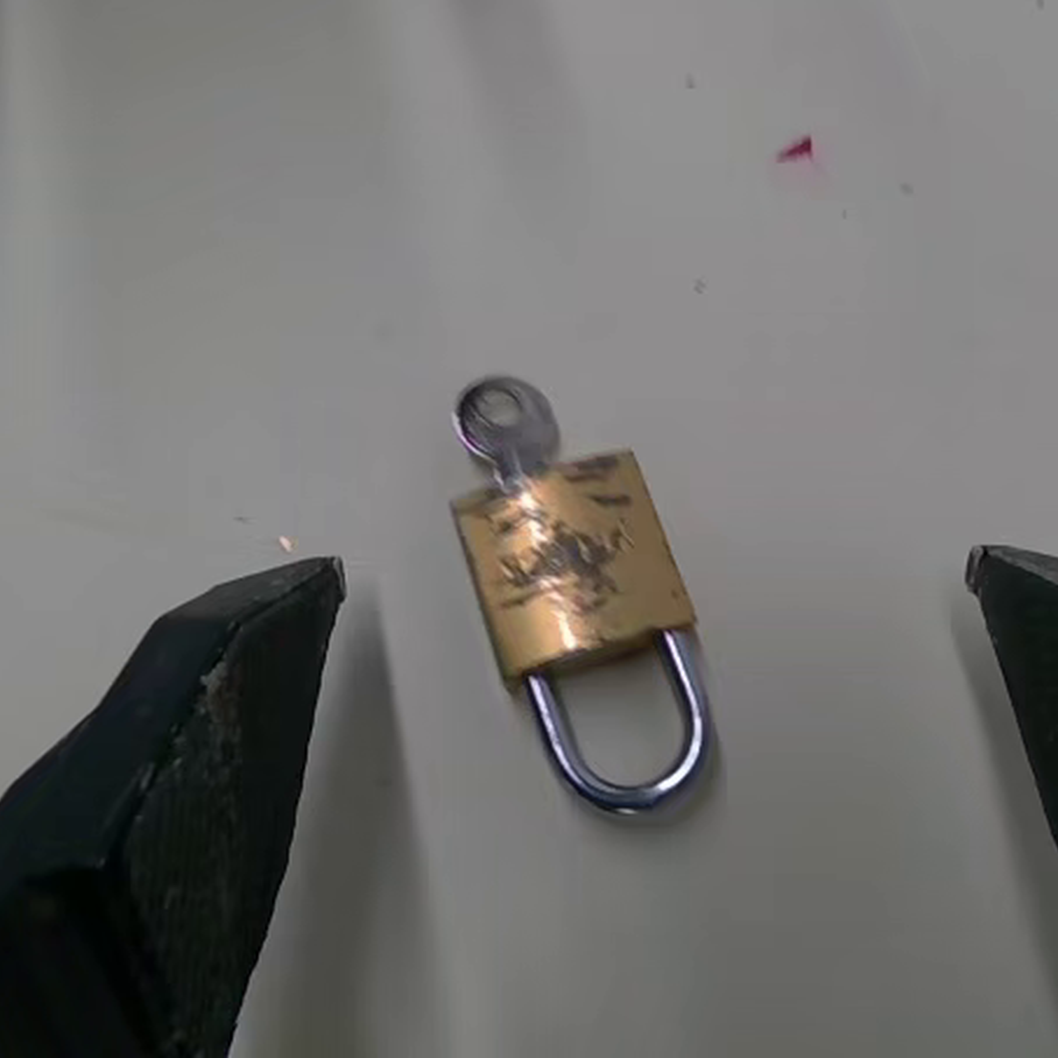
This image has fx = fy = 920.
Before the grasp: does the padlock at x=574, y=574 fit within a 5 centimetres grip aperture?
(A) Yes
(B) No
(A)
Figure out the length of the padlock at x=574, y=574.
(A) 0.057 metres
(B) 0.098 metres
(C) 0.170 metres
(A)
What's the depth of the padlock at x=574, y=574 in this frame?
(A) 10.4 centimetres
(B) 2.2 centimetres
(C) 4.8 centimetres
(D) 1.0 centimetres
(A)
